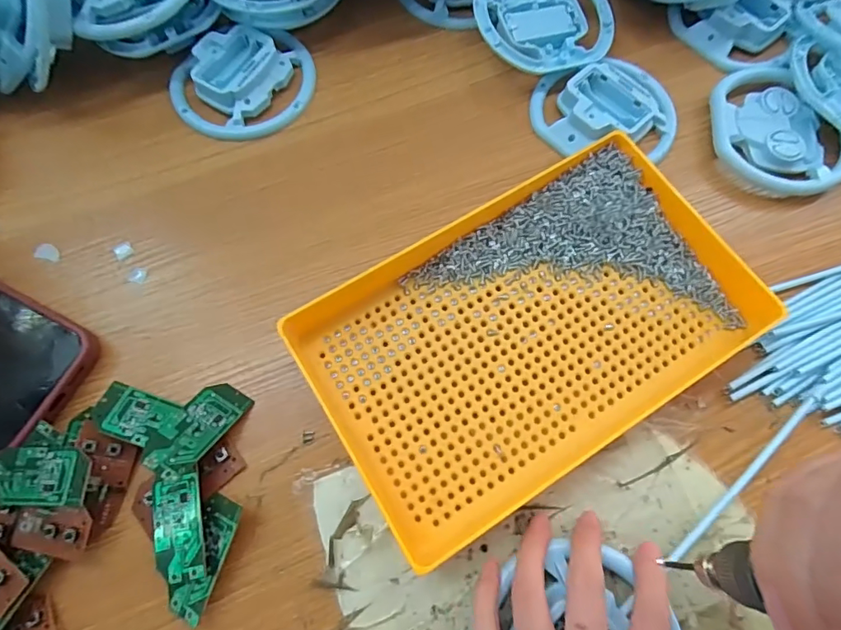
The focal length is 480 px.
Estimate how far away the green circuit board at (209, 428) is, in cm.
27.4
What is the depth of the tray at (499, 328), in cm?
28.5
